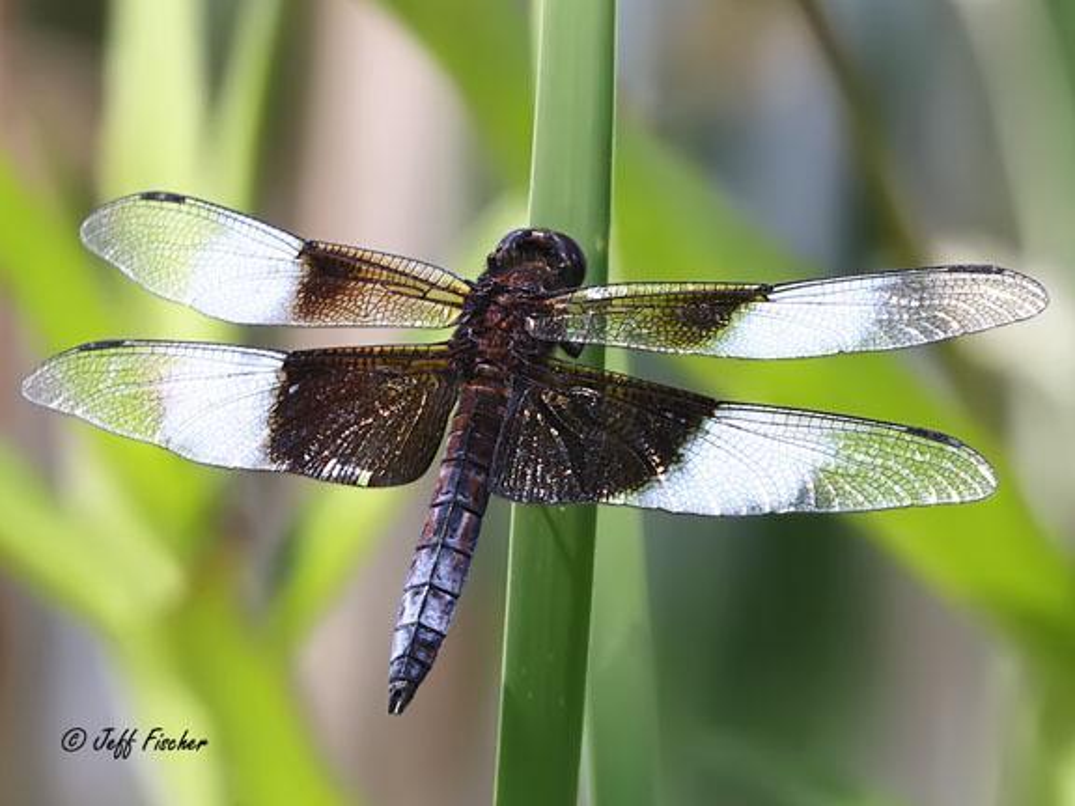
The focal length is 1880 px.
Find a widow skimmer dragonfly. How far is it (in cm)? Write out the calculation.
Pixel: (508, 387)
Edges: (45, 364), (993, 476)
Size in pixels = √((993 - 45)² + (476 - 364)²) = 955 px
Real size ≈ 7.5 cm
Distance = focal length · real size / size in pixels = 1880 · 7.5 / 955 = 14.8 cm
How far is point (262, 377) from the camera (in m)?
0.153
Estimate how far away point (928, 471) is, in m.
0.133
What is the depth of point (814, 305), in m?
0.143
